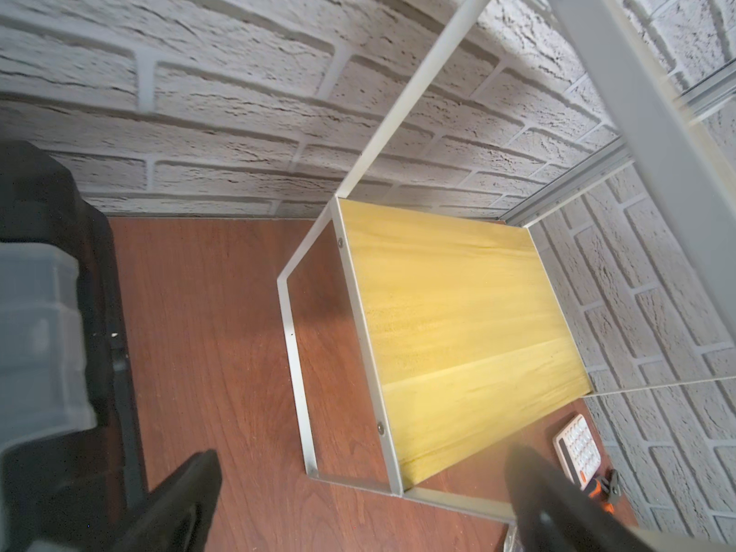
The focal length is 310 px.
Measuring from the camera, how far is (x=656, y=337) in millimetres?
574

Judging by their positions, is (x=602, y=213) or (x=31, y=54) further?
(x=602, y=213)

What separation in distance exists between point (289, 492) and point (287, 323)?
0.517 ft

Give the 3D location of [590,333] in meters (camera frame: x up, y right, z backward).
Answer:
(-0.115, 0.475, -0.659)

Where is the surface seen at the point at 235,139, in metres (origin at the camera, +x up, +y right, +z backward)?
(0.118, -0.123, -0.290)

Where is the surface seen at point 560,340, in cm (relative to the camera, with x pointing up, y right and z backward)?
(-6.6, 21.1, -33.9)

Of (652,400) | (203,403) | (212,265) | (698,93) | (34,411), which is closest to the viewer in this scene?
(34,411)

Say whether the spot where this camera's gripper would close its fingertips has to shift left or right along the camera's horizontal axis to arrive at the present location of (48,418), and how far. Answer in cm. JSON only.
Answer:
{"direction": "left", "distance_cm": 11.3}

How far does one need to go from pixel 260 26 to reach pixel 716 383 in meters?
0.803

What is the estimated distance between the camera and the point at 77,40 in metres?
0.187

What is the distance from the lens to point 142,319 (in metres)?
0.283

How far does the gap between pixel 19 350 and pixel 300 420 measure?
24.8 centimetres

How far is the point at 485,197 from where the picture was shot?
0.550 metres

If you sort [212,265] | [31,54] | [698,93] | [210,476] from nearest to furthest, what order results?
[210,476]
[31,54]
[212,265]
[698,93]

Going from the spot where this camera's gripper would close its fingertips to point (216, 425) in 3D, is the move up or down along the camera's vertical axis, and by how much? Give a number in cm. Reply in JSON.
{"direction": "down", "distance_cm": 7.7}

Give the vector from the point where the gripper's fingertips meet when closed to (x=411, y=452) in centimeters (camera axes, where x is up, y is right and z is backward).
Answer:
(-5.1, 2.7, -9.8)

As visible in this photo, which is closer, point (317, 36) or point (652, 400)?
point (317, 36)

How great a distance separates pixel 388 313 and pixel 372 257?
1.68 inches

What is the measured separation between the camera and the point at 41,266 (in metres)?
0.123

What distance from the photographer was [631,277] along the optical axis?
594mm

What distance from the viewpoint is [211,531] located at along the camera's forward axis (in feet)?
0.827

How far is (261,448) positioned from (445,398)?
0.618 ft

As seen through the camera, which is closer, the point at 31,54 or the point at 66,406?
the point at 66,406

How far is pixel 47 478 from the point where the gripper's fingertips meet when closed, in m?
0.108

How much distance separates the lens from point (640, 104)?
4.26 inches

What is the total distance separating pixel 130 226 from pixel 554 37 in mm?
443

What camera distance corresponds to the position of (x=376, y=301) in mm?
225
